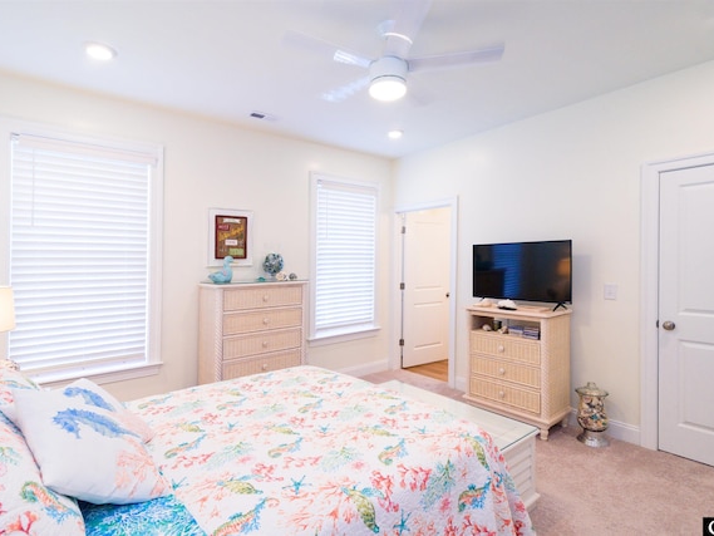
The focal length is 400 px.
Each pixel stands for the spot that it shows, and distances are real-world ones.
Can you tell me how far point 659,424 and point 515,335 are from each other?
1129 mm

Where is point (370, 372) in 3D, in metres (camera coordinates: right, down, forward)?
(0.17, 1.27, 4.85)

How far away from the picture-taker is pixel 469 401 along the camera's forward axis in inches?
142

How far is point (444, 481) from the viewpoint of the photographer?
4.68 ft

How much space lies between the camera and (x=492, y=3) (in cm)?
199

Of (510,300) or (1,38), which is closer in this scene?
(1,38)

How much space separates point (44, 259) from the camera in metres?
2.96

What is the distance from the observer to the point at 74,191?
3068 mm

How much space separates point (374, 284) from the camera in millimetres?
4927

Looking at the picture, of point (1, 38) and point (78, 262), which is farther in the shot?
point (78, 262)

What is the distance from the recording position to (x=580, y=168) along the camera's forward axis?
328 cm

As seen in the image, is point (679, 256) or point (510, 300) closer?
point (679, 256)

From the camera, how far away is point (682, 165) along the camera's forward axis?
2.71 m

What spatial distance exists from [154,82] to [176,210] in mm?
1047

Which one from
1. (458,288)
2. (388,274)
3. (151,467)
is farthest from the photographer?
(388,274)

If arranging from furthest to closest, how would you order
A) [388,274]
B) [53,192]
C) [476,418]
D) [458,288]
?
[388,274], [458,288], [53,192], [476,418]

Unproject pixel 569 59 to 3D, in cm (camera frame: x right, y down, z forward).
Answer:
(136, -134, 254)

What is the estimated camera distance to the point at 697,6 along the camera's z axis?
6.62ft

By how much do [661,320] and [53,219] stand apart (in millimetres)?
4491

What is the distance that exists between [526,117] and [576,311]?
1778 mm

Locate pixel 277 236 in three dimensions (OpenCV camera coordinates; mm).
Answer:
(-814, -323, 4140)

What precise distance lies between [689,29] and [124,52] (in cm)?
332

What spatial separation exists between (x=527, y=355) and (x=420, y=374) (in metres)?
1.88
